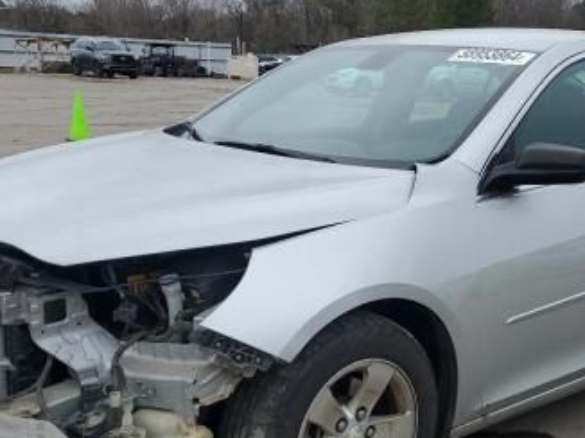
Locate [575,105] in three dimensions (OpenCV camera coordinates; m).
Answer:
(1.13, -0.46, 3.71)

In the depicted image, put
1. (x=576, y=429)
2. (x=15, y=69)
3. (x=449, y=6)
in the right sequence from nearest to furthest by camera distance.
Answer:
1. (x=576, y=429)
2. (x=15, y=69)
3. (x=449, y=6)

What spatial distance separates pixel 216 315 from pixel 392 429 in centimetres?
82

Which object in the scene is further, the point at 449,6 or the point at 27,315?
the point at 449,6

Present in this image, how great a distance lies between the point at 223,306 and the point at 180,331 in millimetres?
168

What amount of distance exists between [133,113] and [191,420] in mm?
20581

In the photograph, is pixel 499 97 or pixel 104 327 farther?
pixel 499 97

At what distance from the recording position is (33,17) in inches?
3288

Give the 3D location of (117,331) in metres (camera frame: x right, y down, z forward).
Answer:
(-0.53, 0.35, 2.91)

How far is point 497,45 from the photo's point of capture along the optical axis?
3.86 m

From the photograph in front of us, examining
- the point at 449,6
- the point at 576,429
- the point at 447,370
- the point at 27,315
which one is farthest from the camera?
the point at 449,6

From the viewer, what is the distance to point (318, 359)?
2.78 metres

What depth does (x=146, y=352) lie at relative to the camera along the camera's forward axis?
2.69 meters

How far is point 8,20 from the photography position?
82.9 m

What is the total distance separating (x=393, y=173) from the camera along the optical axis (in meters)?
3.22

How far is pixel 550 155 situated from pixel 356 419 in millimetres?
1097

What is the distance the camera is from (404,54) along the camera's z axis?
4077 mm

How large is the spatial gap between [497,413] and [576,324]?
1.61ft

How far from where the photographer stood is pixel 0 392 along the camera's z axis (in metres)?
2.74

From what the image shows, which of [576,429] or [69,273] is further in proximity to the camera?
[576,429]

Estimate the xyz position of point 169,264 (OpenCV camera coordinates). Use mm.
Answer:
(-368, 140, 2860)

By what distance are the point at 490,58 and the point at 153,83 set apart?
38.7 metres

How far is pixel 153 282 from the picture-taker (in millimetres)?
2836
